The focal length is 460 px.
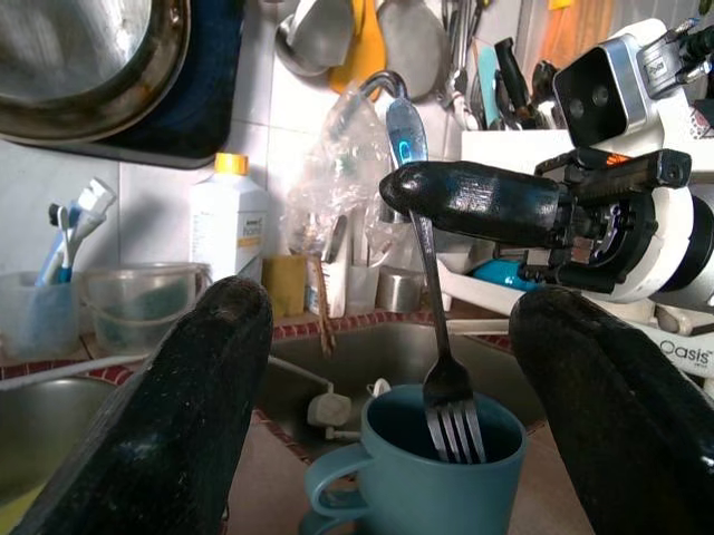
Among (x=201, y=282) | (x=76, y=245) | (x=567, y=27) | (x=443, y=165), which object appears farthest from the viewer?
(x=567, y=27)

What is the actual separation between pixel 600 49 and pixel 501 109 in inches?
19.87

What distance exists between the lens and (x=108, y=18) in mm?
403

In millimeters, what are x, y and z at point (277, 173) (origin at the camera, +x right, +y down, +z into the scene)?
(-122, -131, 650)

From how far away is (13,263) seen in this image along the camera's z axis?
467 mm

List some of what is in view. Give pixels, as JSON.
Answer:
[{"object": "fork", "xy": [450, 386]}]

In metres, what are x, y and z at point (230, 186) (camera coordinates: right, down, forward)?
(-0.151, -0.088, 0.516)

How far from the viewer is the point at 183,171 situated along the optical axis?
562 mm

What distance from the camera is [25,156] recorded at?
0.457m

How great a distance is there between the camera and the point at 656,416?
0.061 metres

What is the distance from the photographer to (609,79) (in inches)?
7.63

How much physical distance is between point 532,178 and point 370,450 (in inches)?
5.75

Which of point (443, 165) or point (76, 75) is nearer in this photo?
point (443, 165)

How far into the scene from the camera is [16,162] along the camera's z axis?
453 mm

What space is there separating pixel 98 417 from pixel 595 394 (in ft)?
0.246

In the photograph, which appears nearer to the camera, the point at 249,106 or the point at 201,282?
the point at 201,282

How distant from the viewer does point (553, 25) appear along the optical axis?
2.824 feet

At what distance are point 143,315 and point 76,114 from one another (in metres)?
0.207
